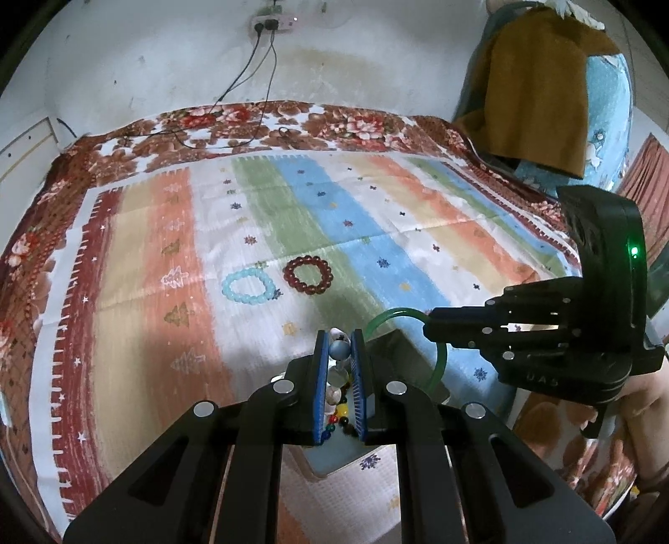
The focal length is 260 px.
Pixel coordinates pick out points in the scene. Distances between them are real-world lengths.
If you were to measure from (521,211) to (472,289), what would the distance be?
0.662 metres

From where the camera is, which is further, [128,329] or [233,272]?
[233,272]

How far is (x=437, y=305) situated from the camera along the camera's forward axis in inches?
14.87

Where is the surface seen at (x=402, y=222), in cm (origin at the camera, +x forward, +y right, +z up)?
(53.0, 13.6, 11.5)

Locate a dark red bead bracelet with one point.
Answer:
[308,274]

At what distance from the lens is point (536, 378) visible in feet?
0.305

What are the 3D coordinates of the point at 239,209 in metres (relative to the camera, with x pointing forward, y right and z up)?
(0.454, -0.189, 0.129)

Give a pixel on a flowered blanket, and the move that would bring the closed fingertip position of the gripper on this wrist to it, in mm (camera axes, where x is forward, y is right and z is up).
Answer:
(250, 121), offset (657, -326, 606)

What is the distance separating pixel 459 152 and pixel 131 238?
4.388ft

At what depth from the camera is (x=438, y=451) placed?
0.048 meters

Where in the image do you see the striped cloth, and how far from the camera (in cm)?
[208, 234], 38.9 cm

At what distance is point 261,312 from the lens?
1.020ft

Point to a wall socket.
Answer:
[274, 21]

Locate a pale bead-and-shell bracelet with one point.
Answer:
[338, 349]

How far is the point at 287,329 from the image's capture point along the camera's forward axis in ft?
0.995

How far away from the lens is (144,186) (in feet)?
1.493

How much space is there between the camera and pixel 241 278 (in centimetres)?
34.3

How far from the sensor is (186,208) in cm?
42.6

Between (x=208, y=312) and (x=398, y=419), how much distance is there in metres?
0.290

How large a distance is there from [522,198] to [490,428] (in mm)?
1205

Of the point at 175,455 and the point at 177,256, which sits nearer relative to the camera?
the point at 175,455

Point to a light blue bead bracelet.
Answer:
(247,287)

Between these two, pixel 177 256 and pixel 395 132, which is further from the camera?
pixel 395 132
